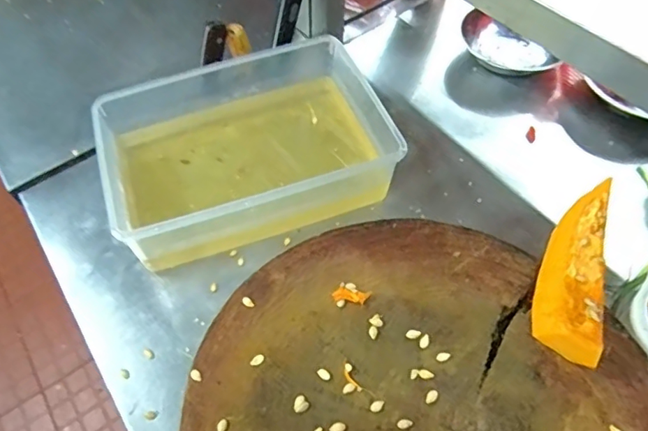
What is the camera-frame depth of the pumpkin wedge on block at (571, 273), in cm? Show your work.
Edges: (604, 179), (594, 368)
Actual size across the view ≈ 16.9 cm
Size in the image = √((604 - 594)² + (368 - 179)²) = 189 px
Focal length ≈ 510 px
Distance from the camera = focal length · actual size / size in the image = 510 · 16.9 / 189 = 45.6 cm
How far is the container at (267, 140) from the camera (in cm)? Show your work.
Edges: (107, 219), (400, 132)
Actual size across the view ≈ 39.4 cm
Size in the image = √((400 - 107)² + (219 - 132)²) = 306 px
Distance from the camera = focal length · actual size / size in the image = 510 · 39.4 / 306 = 65.7 cm
